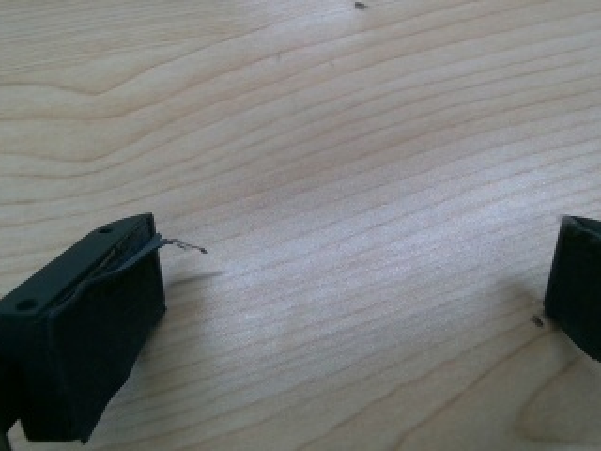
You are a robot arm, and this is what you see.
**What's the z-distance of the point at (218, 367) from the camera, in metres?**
About 0.099 m.

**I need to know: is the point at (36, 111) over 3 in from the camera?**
Yes.

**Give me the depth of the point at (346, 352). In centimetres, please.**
About 10.0 cm.

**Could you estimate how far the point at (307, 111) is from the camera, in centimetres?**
About 13.0 cm.

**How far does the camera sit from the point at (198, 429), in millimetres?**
About 94 mm.

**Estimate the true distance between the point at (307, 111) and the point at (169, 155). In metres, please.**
About 0.045 m.

